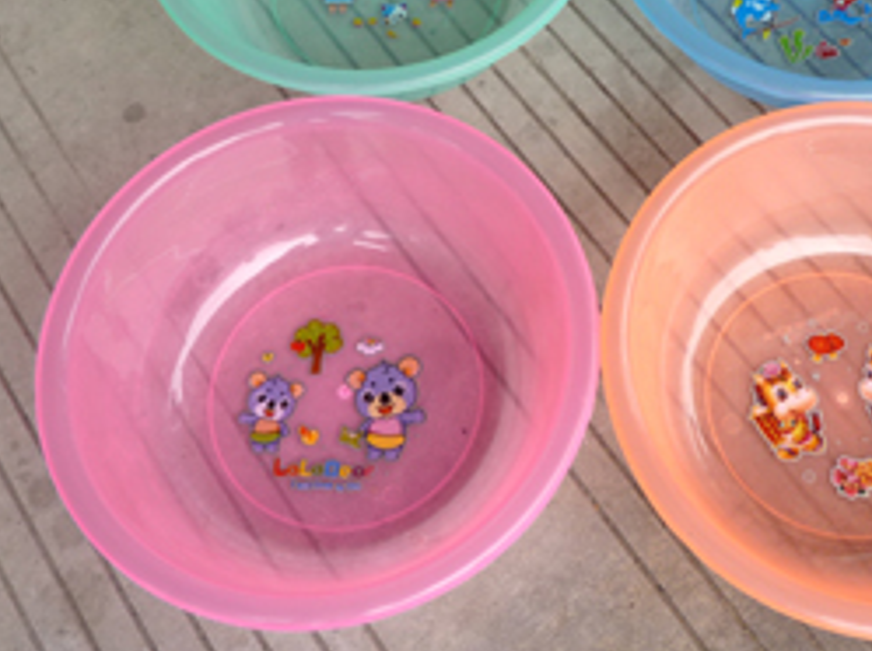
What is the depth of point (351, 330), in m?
0.672
